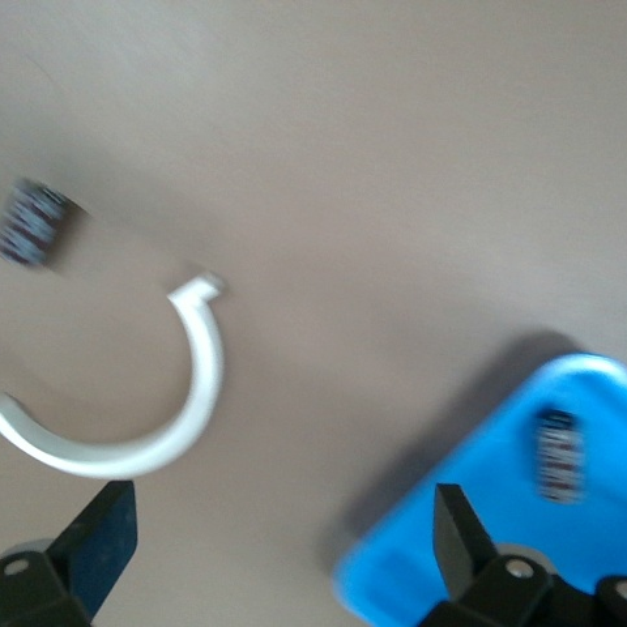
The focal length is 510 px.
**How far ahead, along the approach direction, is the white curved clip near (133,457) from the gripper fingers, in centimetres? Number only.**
18.0

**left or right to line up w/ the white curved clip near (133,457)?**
left

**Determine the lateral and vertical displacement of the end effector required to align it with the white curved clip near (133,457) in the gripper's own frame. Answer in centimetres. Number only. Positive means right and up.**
(-11.6, -4.9)

